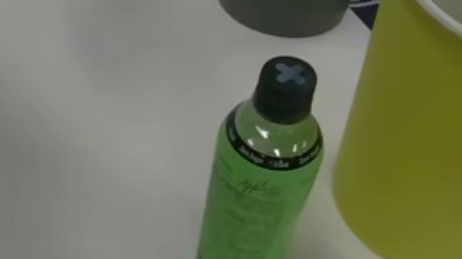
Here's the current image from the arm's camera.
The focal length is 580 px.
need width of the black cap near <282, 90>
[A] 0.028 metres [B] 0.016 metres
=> [A]
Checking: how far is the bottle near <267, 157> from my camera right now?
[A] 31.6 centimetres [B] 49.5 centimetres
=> [A]
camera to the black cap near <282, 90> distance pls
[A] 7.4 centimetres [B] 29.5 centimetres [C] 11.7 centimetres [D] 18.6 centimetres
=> [B]
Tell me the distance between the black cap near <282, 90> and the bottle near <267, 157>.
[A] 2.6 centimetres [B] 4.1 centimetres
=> [B]
